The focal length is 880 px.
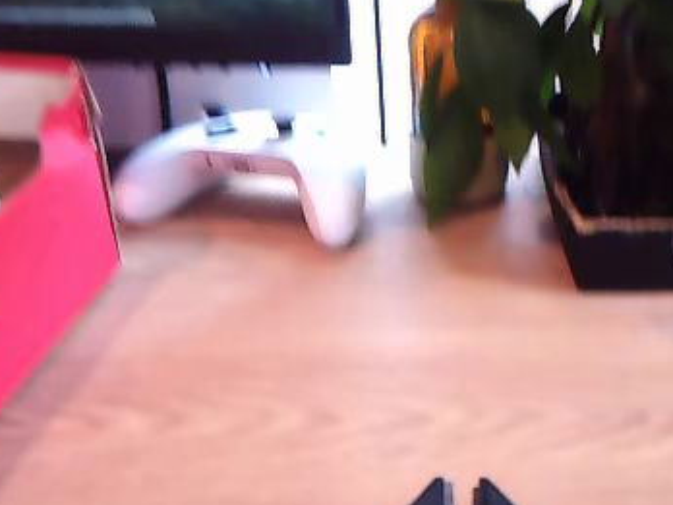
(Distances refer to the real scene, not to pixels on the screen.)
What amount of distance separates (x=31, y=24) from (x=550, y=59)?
0.257 metres

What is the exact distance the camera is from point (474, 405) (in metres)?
0.368

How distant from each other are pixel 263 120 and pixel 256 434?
0.811 ft

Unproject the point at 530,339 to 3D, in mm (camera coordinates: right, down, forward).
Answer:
(92, 41, 410)

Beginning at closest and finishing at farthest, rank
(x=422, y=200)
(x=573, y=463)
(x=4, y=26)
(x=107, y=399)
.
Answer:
(x=573, y=463), (x=107, y=399), (x=4, y=26), (x=422, y=200)

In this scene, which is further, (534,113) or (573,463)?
(534,113)

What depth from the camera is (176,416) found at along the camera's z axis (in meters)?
0.380

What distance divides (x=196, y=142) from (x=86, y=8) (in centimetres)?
10.4

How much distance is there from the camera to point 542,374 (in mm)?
384

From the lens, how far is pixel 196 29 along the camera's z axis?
1.472ft

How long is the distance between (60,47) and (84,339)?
14.6 cm

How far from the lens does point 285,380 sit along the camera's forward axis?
39.7cm

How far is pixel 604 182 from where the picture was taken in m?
0.477

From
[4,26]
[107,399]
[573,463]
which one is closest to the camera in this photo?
[573,463]

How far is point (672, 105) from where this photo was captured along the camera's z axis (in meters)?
0.460

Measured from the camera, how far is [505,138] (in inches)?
20.06

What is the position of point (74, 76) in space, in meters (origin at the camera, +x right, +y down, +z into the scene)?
(-0.120, -0.081, 0.437)

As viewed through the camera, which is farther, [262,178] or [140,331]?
[262,178]

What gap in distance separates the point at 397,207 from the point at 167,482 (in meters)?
0.262

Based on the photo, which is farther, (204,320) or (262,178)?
(262,178)

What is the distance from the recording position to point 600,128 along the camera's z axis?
47.1 centimetres

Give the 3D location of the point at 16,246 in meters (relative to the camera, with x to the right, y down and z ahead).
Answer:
(-0.135, -0.002, 0.398)

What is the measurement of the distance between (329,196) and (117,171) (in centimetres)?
18.1
